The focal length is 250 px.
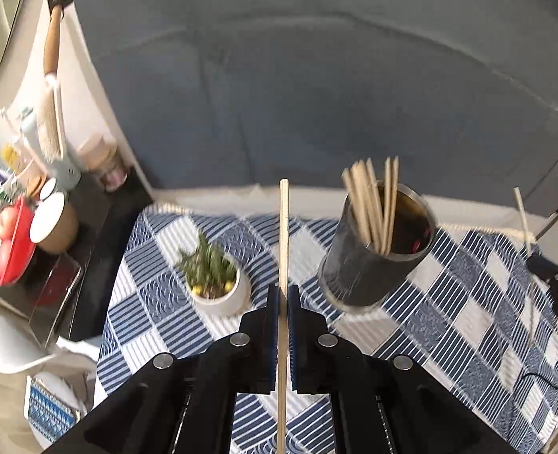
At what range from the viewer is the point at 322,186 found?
0.445 m

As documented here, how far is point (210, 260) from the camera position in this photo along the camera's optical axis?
265mm

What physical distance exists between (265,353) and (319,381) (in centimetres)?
2.0

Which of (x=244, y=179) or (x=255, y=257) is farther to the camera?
(x=244, y=179)

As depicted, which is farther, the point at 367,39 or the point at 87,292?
the point at 87,292

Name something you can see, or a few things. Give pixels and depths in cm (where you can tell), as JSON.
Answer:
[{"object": "blue-and-white patterned table", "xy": [460, 303], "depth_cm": 32.1}, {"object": "tan wooden chopstick", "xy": [282, 251]}]

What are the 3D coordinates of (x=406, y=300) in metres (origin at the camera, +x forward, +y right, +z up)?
(0.334, 0.200, -0.114)

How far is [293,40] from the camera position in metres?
0.228

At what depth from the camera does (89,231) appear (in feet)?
1.093

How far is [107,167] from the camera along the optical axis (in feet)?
1.154

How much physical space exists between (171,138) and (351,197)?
304 millimetres

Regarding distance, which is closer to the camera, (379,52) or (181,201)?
(379,52)

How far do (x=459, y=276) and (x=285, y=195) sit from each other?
0.400 meters

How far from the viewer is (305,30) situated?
0.705ft

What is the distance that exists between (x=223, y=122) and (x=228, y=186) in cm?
14.4

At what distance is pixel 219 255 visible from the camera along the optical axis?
28.1cm

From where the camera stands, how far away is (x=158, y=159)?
0.402 metres

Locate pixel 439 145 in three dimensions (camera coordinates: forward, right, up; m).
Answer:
(0.329, 0.267, 0.137)
